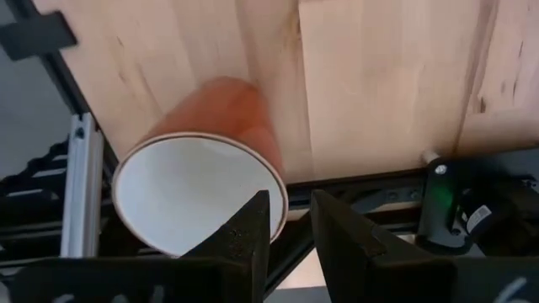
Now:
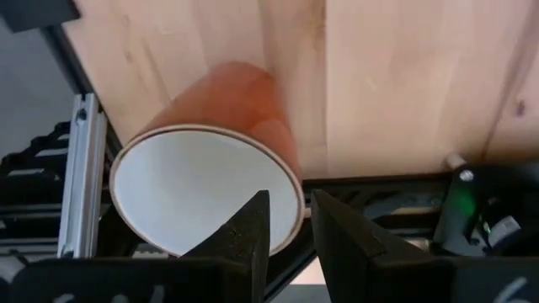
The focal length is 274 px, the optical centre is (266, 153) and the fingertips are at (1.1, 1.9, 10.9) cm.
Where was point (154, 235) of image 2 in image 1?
[155, 236]
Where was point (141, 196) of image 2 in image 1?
[141, 200]
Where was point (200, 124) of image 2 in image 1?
[193, 131]
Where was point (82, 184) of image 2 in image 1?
[82, 198]
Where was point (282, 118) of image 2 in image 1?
[267, 125]
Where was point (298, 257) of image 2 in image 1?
[286, 257]
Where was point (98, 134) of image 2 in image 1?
[96, 150]
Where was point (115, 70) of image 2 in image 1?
[110, 90]
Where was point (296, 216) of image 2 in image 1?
[281, 219]
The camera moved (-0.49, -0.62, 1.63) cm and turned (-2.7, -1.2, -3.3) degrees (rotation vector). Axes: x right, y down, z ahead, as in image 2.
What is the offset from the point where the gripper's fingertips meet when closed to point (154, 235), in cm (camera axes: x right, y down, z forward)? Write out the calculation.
Same point in image 1: (155, 236)
Lens distortion: small
Corrected for the turn = (155, 236) rotated by (2.7, 1.2, 3.3) degrees = (159, 215)
Disparity in y = 215 - 235 = -20 px
Pixels from centre = 215 - 153 = 62 px
Depth = (focal length * move down - pixels from centre * move ahead) / disparity = (274 * (-0.62) - 62 * 1.63) / (-20) = (-169.88 - 101.06) / (-20) = -270.94 / (-20) = 13.5 cm
Right of the camera = (x - centre x) * depth / focal length = (154 - 266) * 13.5 / 274 = -5.5 cm
Down from the camera = (y - centre y) * depth / focal length = (235 - 153) * 13.5 / 274 = 4.0 cm
Offset = (right, down, depth) - fingertips = (-5.5, 4.0, 13.5) - (1.1, 1.9, 10.9) = (-6.6, 2.1, 2.6) cm
Between the fingers? no
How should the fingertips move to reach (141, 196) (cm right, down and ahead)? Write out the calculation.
Same point in image 1: (141, 200)
Lens distortion: small
Corrected for the turn = (141, 200) rotated by (2.7, 1.2, 3.3) degrees = (147, 179)
Disparity in y = 179 - 196 = -17 px
Pixels from centre = 179 - 153 = 26 px
Depth = (focal length * move down - pixels from centre * move ahead) / disparity = (274 * (-0.62) - 26 * 1.63) / (-17) = (-169.88 - 42.38) / (-17) = -212.26 / (-17) = 12.5 cm
Right of the camera = (x - centre x) * depth / focal length = (141 - 266) * 12.5 / 274 = -5.7 cm
Down from the camera = (y - centre y) * depth / focal length = (196 - 153) * 12.5 / 274 = 2.0 cm
Offset = (right, down, depth) - fingertips = (-5.7, 2.0, 12.5) - (1.1, 1.9, 10.9) = (-6.8, 0.1, 1.6) cm
Between the fingers? no
